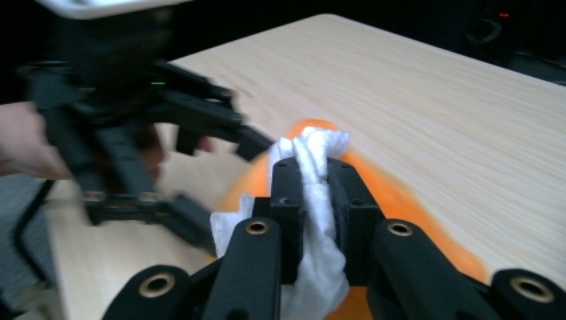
Question: What is the depth value of the white wipe at (314, 200), in cm?
Answer: 9

Question: What is the Euclidean distance between pixel (358, 211) and the white wipe at (314, 200), in cm?
Answer: 2

Question: What distance separates pixel (86, 79) from the camera, in cm?
Answer: 13

Question: Depth-wise, pixel (358, 211) or pixel (499, 256): which comes first?
Answer: pixel (358, 211)

Question: If I'm looking through this camera, how far away is pixel (75, 302), in cm?
Answer: 21

Question: From the camera, how far is pixel (431, 188), in cm?
Answer: 27

Question: Between pixel (82, 95) and pixel (333, 307), which is at greater depth?
Answer: pixel (82, 95)

